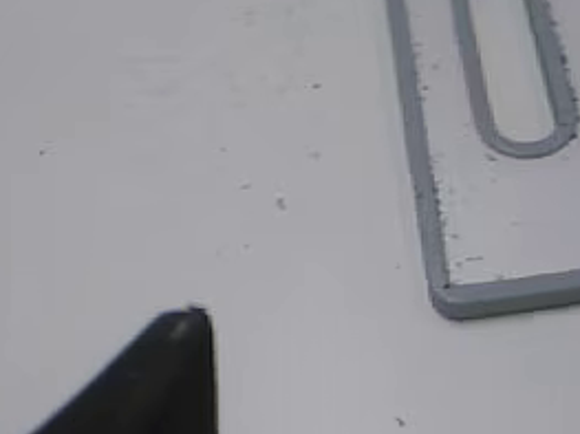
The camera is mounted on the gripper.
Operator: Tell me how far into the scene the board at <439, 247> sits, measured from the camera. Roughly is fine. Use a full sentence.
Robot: The distance between the lens and the board at <439, 247> is 388 millimetres.
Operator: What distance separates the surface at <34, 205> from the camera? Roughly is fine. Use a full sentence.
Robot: From the viewpoint of this photo, the surface at <34, 205> is 428 millimetres away.
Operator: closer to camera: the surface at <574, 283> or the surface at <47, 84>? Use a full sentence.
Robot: Of the surface at <574, 283> and the surface at <47, 84>, the camera is closer to the surface at <574, 283>.
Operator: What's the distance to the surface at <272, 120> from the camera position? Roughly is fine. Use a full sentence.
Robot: Along the camera's viewing axis, the surface at <272, 120> is 435 millimetres out.
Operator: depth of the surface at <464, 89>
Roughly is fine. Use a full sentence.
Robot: The estimated depth of the surface at <464, 89> from the camera is 425 millimetres.
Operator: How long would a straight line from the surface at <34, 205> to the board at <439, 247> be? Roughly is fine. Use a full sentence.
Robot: The estimated distance from the board at <439, 247> to the surface at <34, 205> is 157 millimetres.
